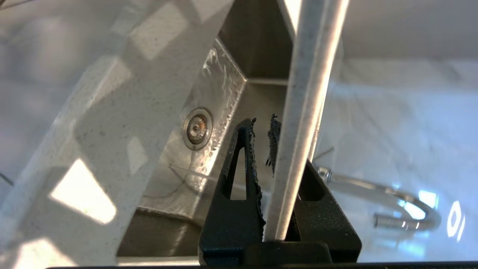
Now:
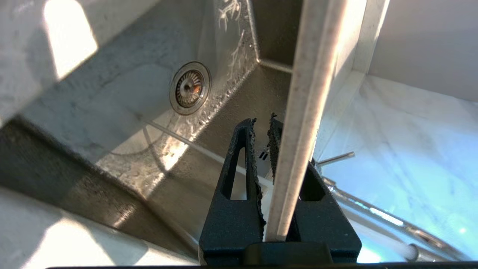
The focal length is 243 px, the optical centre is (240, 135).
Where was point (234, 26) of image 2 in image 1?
[216, 67]
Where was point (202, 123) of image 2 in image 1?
[215, 148]
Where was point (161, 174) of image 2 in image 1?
[197, 197]
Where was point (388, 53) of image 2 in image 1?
[354, 39]
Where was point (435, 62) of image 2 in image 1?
[397, 37]
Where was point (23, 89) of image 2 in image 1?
[127, 220]
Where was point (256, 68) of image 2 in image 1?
[246, 87]
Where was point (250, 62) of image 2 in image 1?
[239, 84]
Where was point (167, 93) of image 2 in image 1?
[182, 141]
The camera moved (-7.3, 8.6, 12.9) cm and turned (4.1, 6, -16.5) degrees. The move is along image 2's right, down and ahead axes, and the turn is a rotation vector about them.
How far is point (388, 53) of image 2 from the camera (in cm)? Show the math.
Match in image 1: (354, 39)
Lens distortion: small
Corrected for the turn = (354, 39) rotated by (-4.1, -6, 16.5) degrees = (341, 92)
Parallax in x = 341 - 388 = -47 px
Pixels from centre = 341 - 240 = 101 px
Depth = (focal length * move right - pixels from centre * move ahead) / parallax = (243 * (-7.3) - 101 * 12.9) / (-47) = (-1773.9 - 1302.9) / (-47) = -3076.8 / (-47) = 65.5 cm
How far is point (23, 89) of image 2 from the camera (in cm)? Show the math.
Match in image 1: (127, 220)
Lens distortion: small
Corrected for the turn = (127, 220) rotated by (-4.1, -6, 16.5) degrees = (67, 203)
Parallax in y = 203 - 89 = 114 px
Pixels from centre = 203 - 135 = 68 px
Depth = (focal length * move down - pixels from centre * move ahead) / parallax = (243 * 8.6 - 68 * 12.9) / 114 = (2089.8 - 877.2) / 114 = 1212.6 / 114 = 10.6 cm
